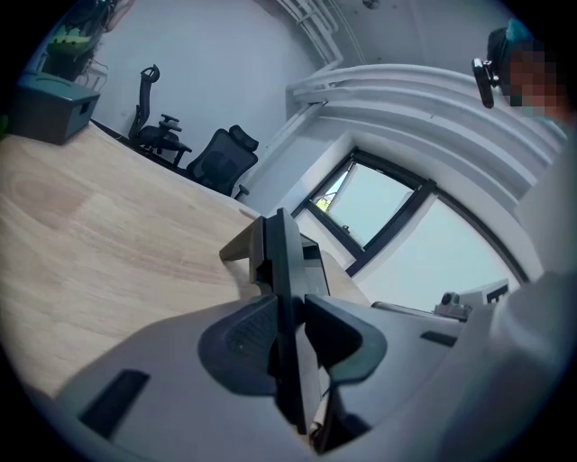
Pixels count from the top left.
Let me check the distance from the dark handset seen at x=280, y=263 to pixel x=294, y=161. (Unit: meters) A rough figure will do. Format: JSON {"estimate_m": 1.62}
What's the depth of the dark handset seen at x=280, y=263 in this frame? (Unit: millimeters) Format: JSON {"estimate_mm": 106}
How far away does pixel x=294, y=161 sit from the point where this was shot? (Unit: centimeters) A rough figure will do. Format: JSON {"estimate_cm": 149}
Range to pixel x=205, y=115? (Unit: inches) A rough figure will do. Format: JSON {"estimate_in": 49}
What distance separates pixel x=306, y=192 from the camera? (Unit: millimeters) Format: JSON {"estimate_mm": 1456}
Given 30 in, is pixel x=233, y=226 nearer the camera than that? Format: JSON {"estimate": true}
